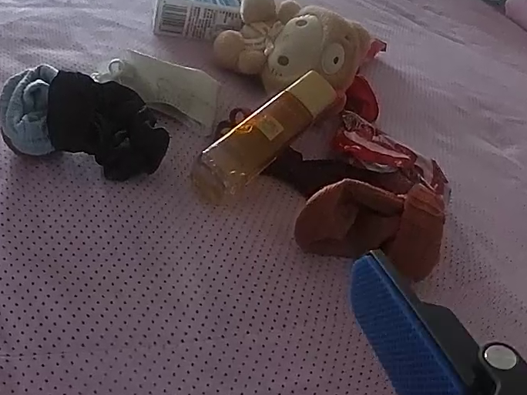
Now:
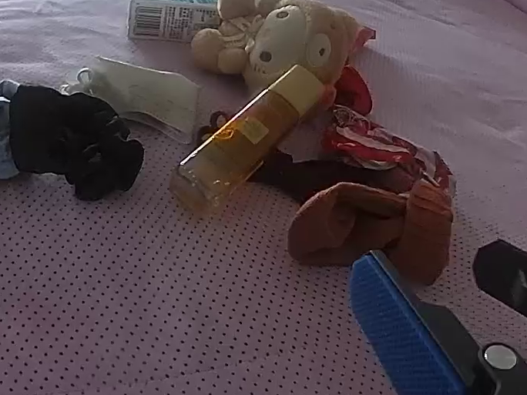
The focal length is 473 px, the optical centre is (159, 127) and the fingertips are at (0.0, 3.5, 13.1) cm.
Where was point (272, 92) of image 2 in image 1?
[288, 94]
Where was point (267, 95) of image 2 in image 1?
[283, 96]
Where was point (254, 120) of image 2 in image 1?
[271, 118]
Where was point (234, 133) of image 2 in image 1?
[252, 129]
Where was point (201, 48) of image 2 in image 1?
[223, 47]
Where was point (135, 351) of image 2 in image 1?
[155, 317]
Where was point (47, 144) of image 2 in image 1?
[81, 126]
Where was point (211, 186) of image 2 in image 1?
[228, 176]
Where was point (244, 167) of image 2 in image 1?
[259, 161]
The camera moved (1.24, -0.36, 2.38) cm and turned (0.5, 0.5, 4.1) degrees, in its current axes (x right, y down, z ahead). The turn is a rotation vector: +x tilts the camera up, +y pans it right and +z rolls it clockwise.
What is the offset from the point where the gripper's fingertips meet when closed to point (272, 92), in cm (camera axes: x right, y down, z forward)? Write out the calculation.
In image 1: (288, 94)
Lens distortion: small
With the camera's turn undone = (288, 94) rotated by (-0.5, -0.5, -4.1) degrees = (281, 89)
Parallax in x = 281 − 272 = 9 px, too small to triangulate
Depth ≈ 27.6 cm
Right of the camera = (x − centre x) × depth ÷ focal length = (272 − 159) × 27.6 ÷ 473 = 6.6 cm
Down from the camera = (y − centre y) × depth ÷ focal length = (92 − 127) × 27.6 ÷ 473 = -2.0 cm
Offset = (right, down, depth) − fingertips = (6.6, -2.0, 27.6) − (0.0, 3.5, 13.1) = (6.6, -5.5, 14.5) cm
Between the fingers? no
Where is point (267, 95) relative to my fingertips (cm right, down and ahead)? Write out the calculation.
In image 1: (283, 96)
Lens distortion: too large to triangulate
Depth ≈ 27.5 cm
Right of the camera = (x − centre x) × depth ÷ focal length = (267 − 159) × 27.5 ÷ 473 = 6.3 cm
Down from the camera = (y − centre y) × depth ÷ focal length = (95 − 127) × 27.5 ÷ 473 = -1.9 cm
Offset = (right, down, depth) − fingertips = (6.3, -1.9, 27.5) − (0.0, 3.5, 13.1) = (6.3, -5.4, 14.4) cm
Between the fingers? no
